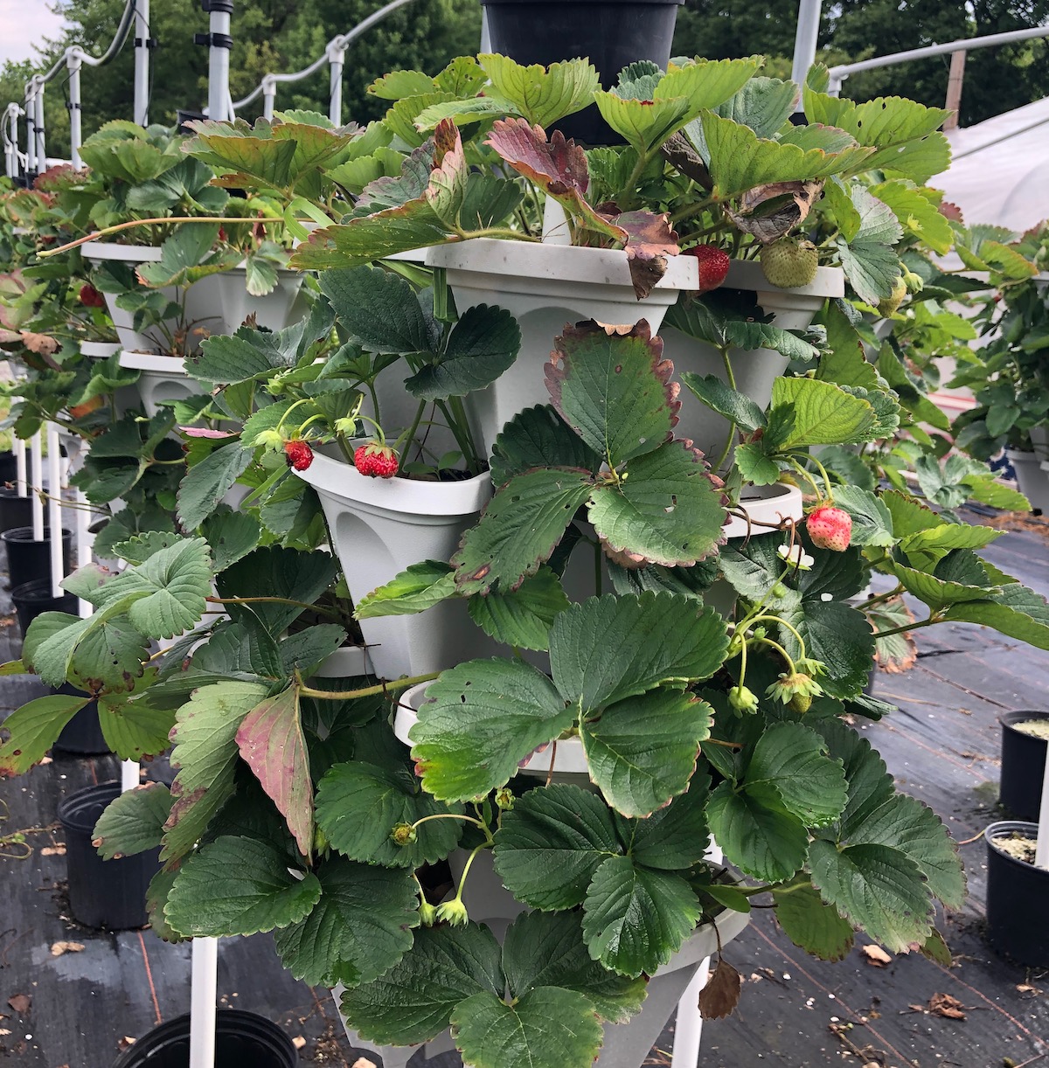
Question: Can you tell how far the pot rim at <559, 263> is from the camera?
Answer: approx. 87.8 cm

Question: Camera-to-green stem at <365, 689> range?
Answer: approx. 97.0 cm

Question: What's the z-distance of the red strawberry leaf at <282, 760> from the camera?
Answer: approx. 89.5 cm

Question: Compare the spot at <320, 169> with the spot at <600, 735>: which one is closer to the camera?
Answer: the spot at <600, 735>

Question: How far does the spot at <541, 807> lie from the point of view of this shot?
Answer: approx. 89.0 cm

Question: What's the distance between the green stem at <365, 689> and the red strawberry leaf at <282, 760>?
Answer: approx. 9.0 cm

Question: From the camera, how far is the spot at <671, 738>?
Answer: approx. 84.9 cm

